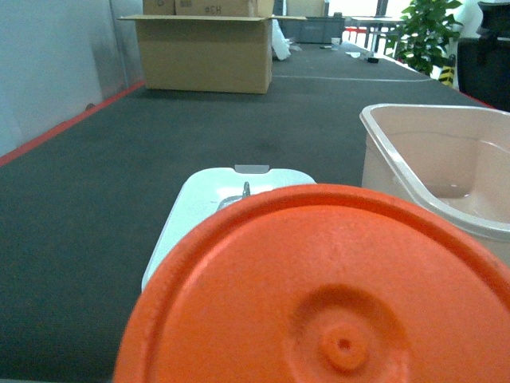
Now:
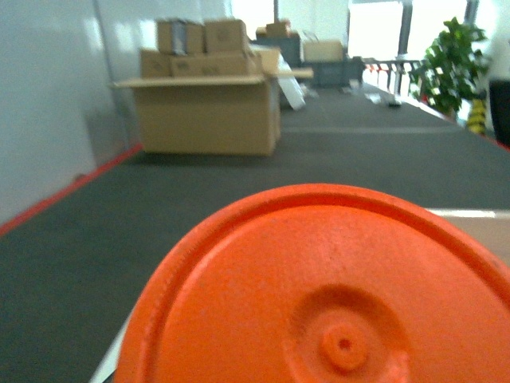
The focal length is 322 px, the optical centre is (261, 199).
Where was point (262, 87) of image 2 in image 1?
[261, 27]
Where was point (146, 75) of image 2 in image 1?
[149, 12]
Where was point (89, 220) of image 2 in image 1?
[115, 136]
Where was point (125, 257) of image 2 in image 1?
[159, 159]
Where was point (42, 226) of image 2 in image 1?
[73, 139]
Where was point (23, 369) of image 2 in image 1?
[108, 219]
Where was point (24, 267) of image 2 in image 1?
[73, 165]
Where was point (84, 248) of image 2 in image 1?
[120, 154]
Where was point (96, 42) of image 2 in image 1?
out of view
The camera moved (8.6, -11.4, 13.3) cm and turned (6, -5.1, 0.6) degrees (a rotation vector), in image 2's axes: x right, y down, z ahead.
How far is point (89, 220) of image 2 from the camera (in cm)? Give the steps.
Match in image 1: (115, 136)
Lens distortion: small
Corrected for the turn = (115, 136) rotated by (-6, 5.1, -0.6) degrees = (150, 173)
Parallax in x = 150 - 89 = 61 px
Pixels from centre = 150 - 261 = -111 px
Depth = (focal length · move right - pixels from centre · move ahead) / parallax = (322 · 8.6 - (-111) · 13.3) / 61 = (2769.2 - (-1476.3)) / 61 = 4245.5 / 61 = 69.6 cm
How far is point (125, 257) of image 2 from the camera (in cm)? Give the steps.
Match in image 1: (159, 159)
Lens distortion: small
Corrected for the turn = (159, 159) rotated by (-6, 5.1, -0.6) degrees = (190, 194)
Parallax in x = 190 - 125 = 65 px
Pixels from centre = 190 - 261 = -71 px
Depth = (focal length · move right - pixels from centre · move ahead) / parallax = (322 · 8.6 - (-71) · 13.3) / 65 = (2769.2 - (-944.3)) / 65 = 3713.5 / 65 = 57.1 cm
